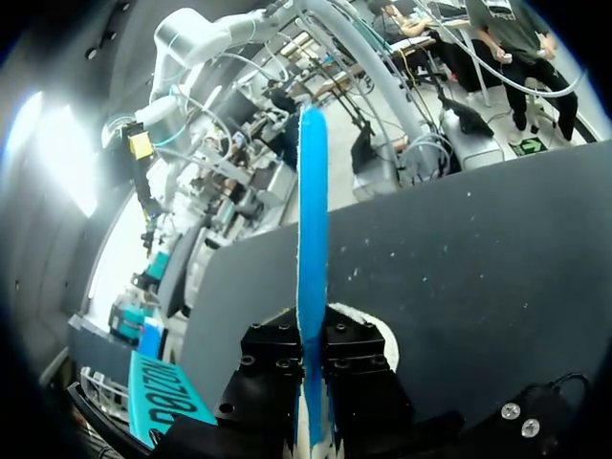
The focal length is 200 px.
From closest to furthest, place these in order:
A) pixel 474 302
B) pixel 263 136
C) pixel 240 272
pixel 474 302 < pixel 240 272 < pixel 263 136

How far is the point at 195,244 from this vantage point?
1.093 meters

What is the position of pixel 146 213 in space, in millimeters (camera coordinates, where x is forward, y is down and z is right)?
(220, -31, -240)

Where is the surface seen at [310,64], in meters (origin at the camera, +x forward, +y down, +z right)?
(2.894, -3.318, -0.030)

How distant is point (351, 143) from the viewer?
1.879m

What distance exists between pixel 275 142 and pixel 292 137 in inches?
7.48

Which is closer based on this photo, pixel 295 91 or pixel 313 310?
pixel 313 310

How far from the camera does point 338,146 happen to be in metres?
2.040

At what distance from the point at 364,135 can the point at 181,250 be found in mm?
1531

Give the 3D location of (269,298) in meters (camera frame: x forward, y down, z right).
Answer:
(0.288, 0.095, -0.064)

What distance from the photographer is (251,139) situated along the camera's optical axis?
1955 millimetres

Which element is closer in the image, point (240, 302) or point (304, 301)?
point (304, 301)

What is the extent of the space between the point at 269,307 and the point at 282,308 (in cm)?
3.2

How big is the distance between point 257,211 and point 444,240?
89.65 inches

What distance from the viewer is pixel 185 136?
0.396 m

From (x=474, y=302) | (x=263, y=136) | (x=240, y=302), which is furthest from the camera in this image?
(x=263, y=136)

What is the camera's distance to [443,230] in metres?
0.162

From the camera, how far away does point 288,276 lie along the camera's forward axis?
11.19 inches

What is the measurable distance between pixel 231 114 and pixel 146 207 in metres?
2.087

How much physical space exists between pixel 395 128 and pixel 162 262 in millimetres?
3136

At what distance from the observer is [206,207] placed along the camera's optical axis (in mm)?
3611

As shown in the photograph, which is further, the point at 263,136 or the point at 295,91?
the point at 295,91

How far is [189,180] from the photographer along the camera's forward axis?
10.701 ft
